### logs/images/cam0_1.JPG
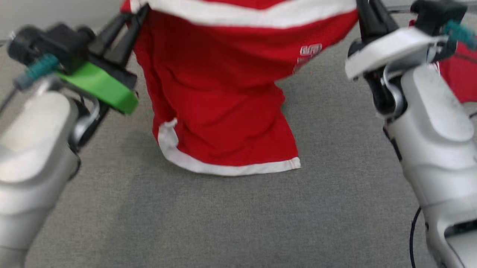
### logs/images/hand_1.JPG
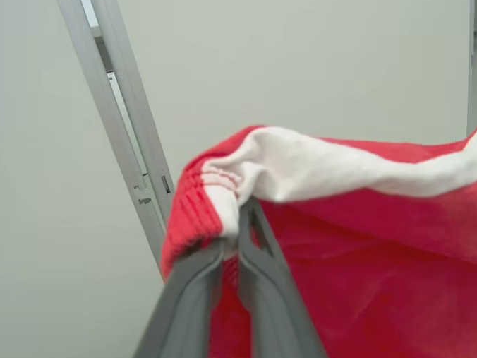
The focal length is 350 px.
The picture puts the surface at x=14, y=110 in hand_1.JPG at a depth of 18.4 inches.
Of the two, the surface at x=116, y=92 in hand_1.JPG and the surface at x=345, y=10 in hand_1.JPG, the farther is the surface at x=345, y=10 in hand_1.JPG.
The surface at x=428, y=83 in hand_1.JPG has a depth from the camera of 36.9 inches.
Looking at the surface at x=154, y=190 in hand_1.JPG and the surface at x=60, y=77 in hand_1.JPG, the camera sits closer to the surface at x=60, y=77 in hand_1.JPG.
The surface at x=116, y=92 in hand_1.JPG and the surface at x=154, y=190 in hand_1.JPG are 6.9 inches apart.
